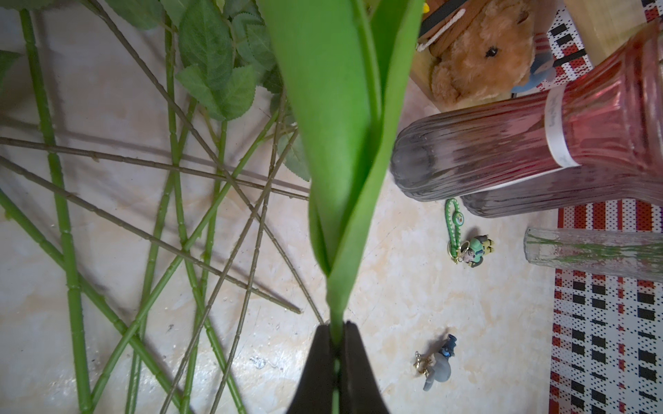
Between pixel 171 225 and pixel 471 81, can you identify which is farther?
pixel 471 81

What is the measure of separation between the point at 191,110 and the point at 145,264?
0.409 feet

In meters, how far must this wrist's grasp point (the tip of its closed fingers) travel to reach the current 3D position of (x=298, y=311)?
0.163

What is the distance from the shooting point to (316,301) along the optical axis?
256 millimetres

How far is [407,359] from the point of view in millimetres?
321

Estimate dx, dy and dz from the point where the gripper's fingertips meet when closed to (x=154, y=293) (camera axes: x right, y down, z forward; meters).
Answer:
(-0.136, 0.012, 0.079)

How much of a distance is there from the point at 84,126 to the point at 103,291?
11.3 centimetres

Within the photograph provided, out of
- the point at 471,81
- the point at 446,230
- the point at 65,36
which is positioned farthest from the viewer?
the point at 446,230

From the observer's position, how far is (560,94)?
17.9 cm

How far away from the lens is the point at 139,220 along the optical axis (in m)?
0.183

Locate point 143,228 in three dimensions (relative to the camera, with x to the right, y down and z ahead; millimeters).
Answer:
(-151, 18, 183)

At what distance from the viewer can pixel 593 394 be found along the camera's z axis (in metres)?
0.525

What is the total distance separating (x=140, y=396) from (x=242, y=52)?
0.908 feet

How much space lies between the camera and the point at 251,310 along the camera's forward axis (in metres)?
0.222

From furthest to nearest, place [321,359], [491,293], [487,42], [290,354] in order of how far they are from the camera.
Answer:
[491,293], [487,42], [290,354], [321,359]

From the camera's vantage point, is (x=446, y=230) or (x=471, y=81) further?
(x=446, y=230)

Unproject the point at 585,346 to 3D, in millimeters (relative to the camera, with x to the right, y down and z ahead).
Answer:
(594, 317, 550)

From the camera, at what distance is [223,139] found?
0.685 ft

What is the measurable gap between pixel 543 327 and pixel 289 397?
1.984ft

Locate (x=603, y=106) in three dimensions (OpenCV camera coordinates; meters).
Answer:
(0.176, -0.060, 0.152)

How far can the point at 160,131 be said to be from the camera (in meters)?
0.191

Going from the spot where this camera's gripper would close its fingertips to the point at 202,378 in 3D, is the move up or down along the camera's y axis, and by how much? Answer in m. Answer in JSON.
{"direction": "down", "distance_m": 0.090}

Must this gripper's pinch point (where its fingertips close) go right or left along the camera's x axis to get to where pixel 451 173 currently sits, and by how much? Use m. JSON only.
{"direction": "right", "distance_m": 0.128}

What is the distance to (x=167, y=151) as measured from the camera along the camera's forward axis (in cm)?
19.3

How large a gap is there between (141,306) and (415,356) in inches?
12.93

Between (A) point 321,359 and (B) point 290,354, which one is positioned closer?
(A) point 321,359

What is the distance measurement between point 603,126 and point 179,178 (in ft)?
1.020
